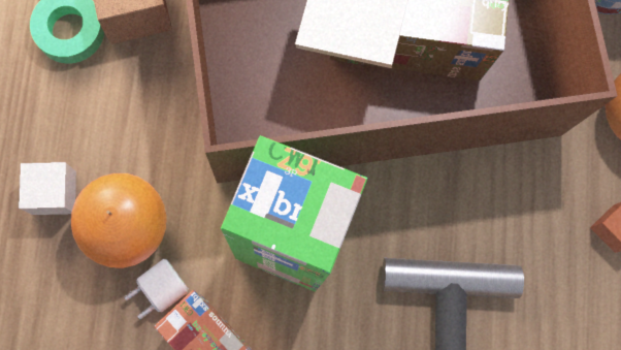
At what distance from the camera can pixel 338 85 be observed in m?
0.728

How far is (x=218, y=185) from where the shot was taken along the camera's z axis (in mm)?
710

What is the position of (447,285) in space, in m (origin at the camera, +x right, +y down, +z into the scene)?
(0.109, 0.089, 0.677)

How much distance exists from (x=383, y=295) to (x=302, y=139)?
0.173m

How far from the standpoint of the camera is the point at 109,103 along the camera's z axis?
0.720 m

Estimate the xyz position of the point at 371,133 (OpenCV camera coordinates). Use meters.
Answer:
(0.045, -0.030, 0.613)

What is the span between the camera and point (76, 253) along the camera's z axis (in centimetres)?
69.3

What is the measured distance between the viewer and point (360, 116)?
2.374ft

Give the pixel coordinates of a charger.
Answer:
[159,287]

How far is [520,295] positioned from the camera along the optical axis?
0.682m

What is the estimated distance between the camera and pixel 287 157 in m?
0.514

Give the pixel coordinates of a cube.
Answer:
(47, 188)

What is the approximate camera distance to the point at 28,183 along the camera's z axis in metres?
0.666
